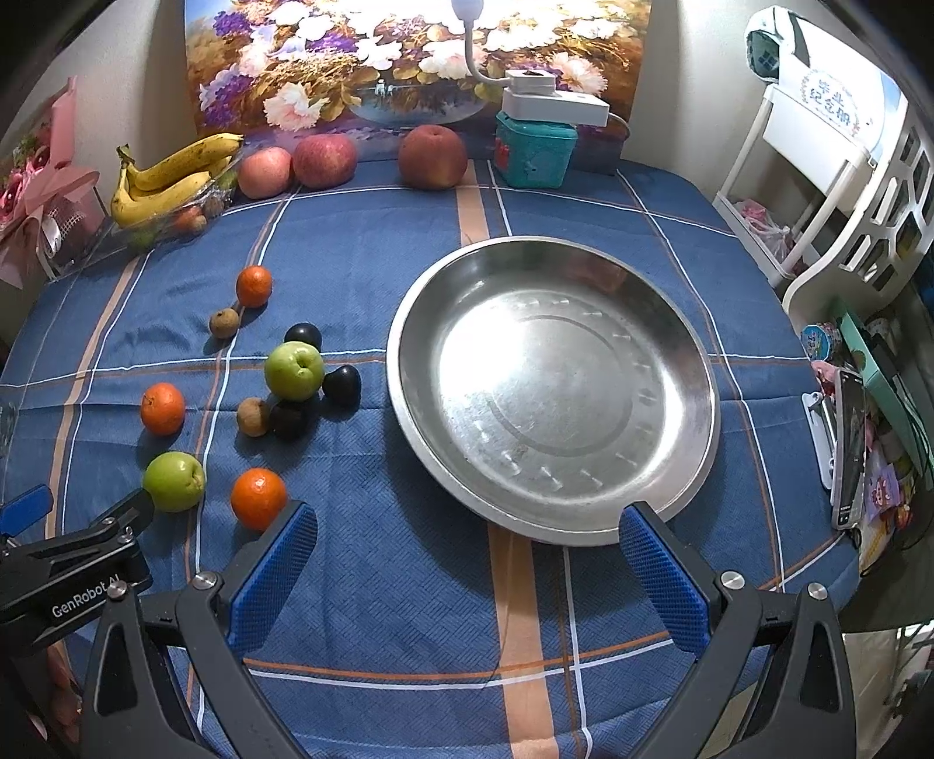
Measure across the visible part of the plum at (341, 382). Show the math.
Actual size ≈ 2.8 cm
Edges: (341, 366), (341, 410)
Size in the image = 410 - 366 = 44 px
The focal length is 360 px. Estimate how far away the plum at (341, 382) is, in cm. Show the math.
Depth = focal length × actual size / size in the image = 360 × 2.8 / 44 = 22.9 cm
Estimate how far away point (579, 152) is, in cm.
37.7
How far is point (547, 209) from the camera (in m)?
0.339
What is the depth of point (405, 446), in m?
0.215
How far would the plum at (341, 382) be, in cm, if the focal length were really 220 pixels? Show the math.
Depth = focal length × actual size / size in the image = 220 × 2.8 / 44 = 14.0 cm
